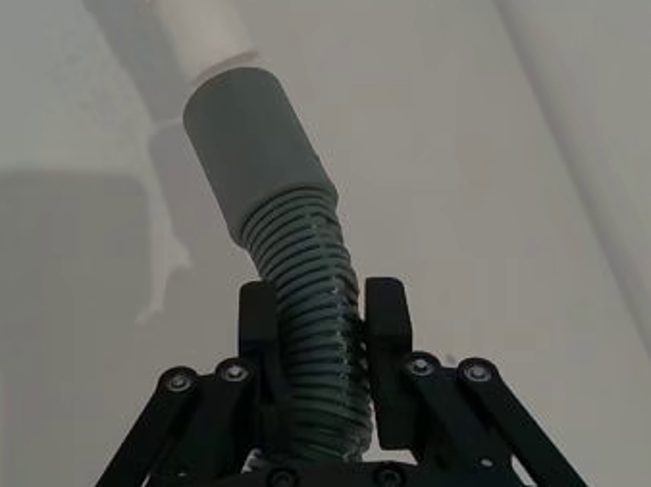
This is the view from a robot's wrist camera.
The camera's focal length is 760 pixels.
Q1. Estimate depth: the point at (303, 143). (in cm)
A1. 17.6 centimetres

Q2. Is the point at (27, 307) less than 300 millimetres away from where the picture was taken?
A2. yes

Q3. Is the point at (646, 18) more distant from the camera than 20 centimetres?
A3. yes

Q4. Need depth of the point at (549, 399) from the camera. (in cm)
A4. 29.4 centimetres

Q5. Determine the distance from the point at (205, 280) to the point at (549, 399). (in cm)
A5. 14.4 centimetres

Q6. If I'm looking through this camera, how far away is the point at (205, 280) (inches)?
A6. 9.3 inches

